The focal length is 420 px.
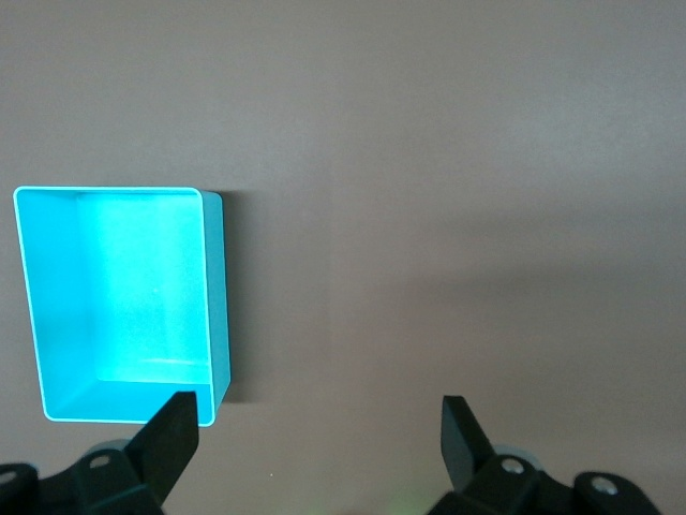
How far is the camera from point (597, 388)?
635mm

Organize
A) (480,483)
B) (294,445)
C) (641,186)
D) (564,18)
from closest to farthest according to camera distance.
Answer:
(480,483) → (564,18) → (641,186) → (294,445)

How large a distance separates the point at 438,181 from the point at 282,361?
35.7 centimetres

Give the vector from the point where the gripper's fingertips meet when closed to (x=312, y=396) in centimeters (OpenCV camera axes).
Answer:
(-4.3, 14.9, 49.0)

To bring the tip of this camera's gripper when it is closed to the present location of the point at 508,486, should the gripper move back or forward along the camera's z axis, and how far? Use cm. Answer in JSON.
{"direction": "back", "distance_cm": 6.7}

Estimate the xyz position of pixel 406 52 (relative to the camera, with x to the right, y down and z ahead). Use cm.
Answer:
(8.1, -28.3, 55.7)

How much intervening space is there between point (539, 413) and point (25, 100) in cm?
89.5

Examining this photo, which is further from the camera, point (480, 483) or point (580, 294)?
point (580, 294)

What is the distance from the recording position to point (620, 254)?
59.6cm

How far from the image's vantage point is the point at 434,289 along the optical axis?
0.615 m

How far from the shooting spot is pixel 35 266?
1.793 feet

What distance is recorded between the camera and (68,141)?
59.6 cm

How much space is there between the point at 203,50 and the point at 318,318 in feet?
1.347

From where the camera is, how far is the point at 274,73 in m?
0.569

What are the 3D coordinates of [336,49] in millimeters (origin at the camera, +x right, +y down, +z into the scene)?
(-14, -287, 560)

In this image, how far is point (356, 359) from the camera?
64.1 centimetres

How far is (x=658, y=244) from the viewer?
0.591m

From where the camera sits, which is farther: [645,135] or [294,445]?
[294,445]

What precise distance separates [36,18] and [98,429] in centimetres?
62.1

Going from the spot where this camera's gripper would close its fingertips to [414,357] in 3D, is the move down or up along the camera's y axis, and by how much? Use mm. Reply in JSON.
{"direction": "down", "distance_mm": 84}

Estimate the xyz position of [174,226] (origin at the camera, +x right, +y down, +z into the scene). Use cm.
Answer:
(-25.6, -5.2, 61.5)

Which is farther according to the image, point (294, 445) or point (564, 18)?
point (294, 445)

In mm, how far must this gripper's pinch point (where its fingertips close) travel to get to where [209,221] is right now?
436

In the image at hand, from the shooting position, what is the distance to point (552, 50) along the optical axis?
1.804 ft

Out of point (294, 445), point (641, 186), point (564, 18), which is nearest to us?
point (564, 18)

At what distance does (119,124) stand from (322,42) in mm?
310

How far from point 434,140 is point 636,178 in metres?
0.288
